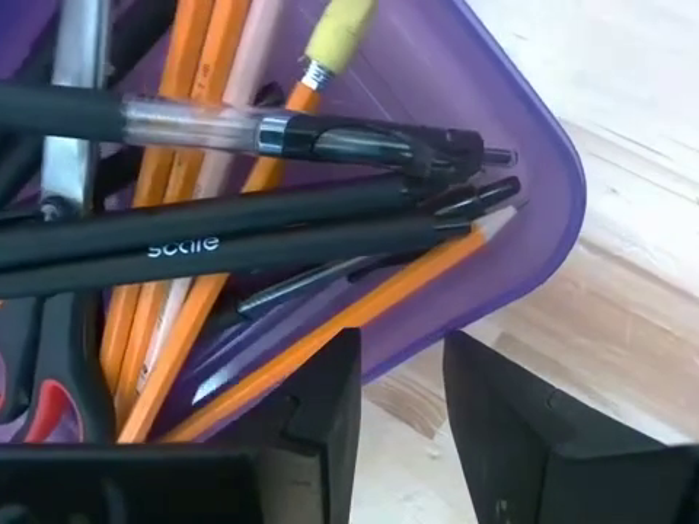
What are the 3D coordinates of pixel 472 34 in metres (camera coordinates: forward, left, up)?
(0.138, -0.036, 0.067)

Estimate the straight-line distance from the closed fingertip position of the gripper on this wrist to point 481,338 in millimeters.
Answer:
48

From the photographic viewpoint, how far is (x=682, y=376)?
0.133 meters

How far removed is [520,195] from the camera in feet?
0.456

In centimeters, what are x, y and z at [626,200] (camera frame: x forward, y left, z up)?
(13.3, -7.9, 1.8)

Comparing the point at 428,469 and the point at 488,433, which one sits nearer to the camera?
the point at 488,433

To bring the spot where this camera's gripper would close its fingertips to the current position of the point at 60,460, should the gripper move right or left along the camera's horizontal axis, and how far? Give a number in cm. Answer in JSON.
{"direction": "left", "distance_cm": 3.3}

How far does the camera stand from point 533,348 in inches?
5.64

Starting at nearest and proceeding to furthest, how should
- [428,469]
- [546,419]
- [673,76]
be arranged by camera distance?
[546,419] < [673,76] < [428,469]

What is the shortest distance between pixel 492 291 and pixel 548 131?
49 millimetres

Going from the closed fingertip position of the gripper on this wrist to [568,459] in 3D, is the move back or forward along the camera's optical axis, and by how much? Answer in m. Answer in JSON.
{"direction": "back", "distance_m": 0.054}

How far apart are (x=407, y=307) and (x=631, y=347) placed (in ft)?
0.218

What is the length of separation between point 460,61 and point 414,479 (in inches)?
5.28

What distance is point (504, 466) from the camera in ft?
0.234

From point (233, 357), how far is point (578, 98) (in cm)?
13.6

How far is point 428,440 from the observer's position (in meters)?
0.154

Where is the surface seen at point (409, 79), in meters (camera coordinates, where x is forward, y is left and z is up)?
(0.145, -0.019, 0.056)

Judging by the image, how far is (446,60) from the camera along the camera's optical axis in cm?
14.2

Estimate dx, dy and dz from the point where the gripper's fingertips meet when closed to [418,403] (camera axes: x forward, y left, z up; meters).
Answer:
(0.046, -0.011, -0.027)

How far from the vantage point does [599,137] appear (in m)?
0.134

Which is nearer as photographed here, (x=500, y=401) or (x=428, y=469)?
(x=500, y=401)

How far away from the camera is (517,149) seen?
13.9cm

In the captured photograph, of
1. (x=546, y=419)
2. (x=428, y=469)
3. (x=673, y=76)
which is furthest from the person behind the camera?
(x=428, y=469)

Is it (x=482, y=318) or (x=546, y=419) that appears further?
(x=482, y=318)

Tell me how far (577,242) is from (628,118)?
3.7 cm

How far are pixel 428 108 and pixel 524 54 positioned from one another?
0.031 meters

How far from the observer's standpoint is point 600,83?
0.133 m
